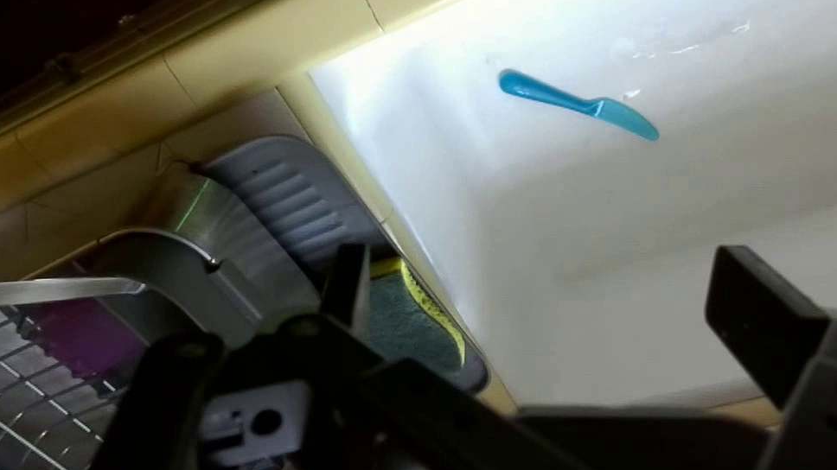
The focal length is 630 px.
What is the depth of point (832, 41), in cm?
57.9
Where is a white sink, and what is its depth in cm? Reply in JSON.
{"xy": [723, 206], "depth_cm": 68.7}
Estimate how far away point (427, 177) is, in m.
0.59
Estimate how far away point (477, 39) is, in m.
0.60
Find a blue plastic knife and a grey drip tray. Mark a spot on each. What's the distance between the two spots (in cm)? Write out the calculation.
Blue plastic knife: pixel (580, 104), depth ~ 63.2 cm
Grey drip tray: pixel (282, 200), depth ~ 46.4 cm
Offset in the image plane ~ 27.9 cm
Depth offset = 63.2 - 46.4 = 16.8 cm
Distance = sqrt(offset in the image plane**2 + depth offset**2) = sqrt(27.9**2 + 16.8**2) = 32.6 cm
